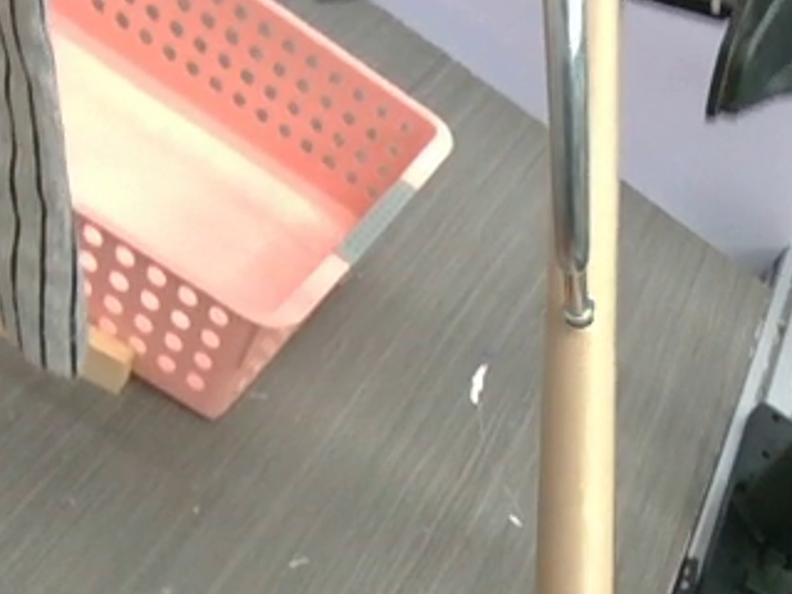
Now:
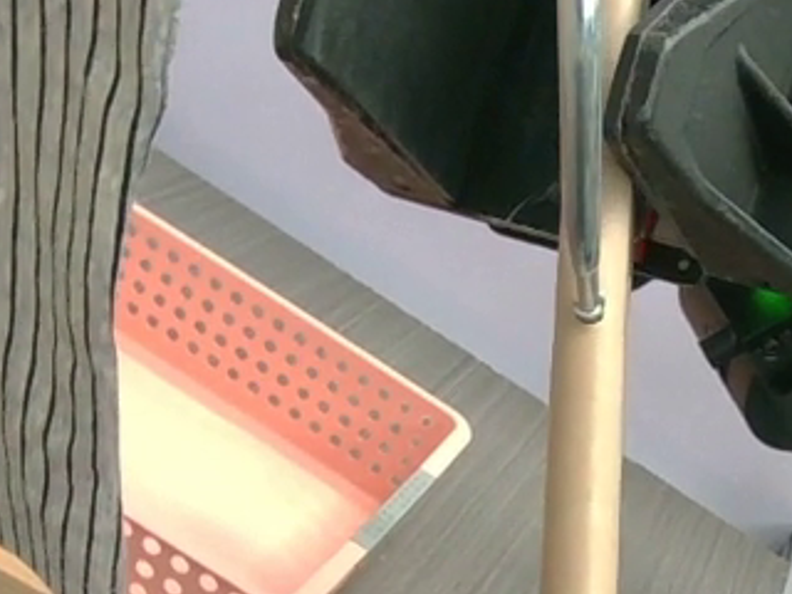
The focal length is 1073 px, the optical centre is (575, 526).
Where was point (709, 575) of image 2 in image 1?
[692, 300]
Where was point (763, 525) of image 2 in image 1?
[748, 250]
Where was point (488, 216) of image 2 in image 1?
moved
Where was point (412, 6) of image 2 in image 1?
moved
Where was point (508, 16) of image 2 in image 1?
moved
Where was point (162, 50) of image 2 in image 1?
out of view
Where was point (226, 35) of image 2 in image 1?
out of view
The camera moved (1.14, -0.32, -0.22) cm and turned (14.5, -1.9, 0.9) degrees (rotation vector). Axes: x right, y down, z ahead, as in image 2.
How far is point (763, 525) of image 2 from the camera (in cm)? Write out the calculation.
In image 1: (748, 250)
Lens distortion: small
Without the rotation = (748, 250) rotated by (-14.5, 1.9, -0.9) degrees = (777, 524)
Shift in x = 777 - 763 = 14 px
Pixels from centre = 777 - 575 = 202 px
Depth = (focal length · move right - pixels from centre · move ahead) / shift = (1073 · 1.14 - 202 · (-0.22)) / 14 = (1223.22 - (-44.44)) / 14 = 1267.66 / 14 = 90.5 cm
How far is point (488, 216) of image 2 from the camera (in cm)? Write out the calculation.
In image 1: it moved, so can't triangulate
Depth ≈ 21.9 cm
